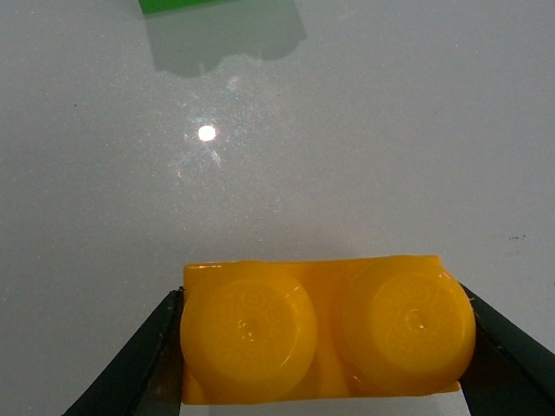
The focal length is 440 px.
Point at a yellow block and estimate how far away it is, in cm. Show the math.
Location: (373, 327)
Endpoints: (180, 334), (473, 324)
Apparent span = √((473 − 180)² + (334 − 324)²) = 293 px
Real span ≈ 5.6 cm
Depth = focal length × real span ÷ apparent span = 440 × 5.6 ÷ 293 = 8.4 cm
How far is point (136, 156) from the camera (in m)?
0.17
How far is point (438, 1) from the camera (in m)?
0.20
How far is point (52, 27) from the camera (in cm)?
18.7
